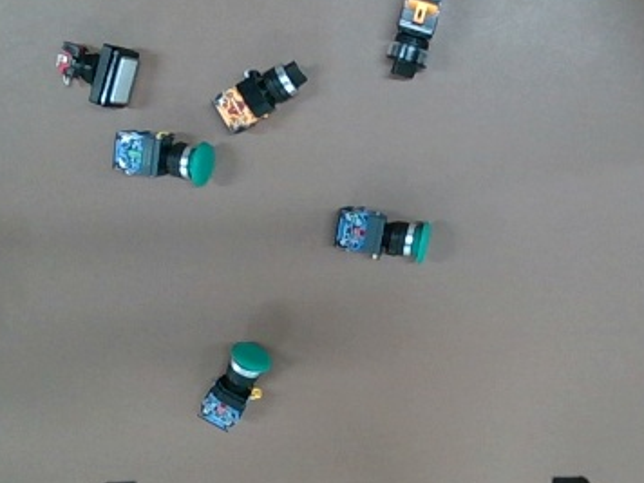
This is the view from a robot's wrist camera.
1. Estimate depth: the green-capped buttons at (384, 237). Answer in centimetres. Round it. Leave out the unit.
60
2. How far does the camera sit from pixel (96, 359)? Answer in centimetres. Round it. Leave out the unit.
69
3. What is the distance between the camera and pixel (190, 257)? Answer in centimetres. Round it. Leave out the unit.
65
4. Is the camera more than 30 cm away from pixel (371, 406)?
Yes
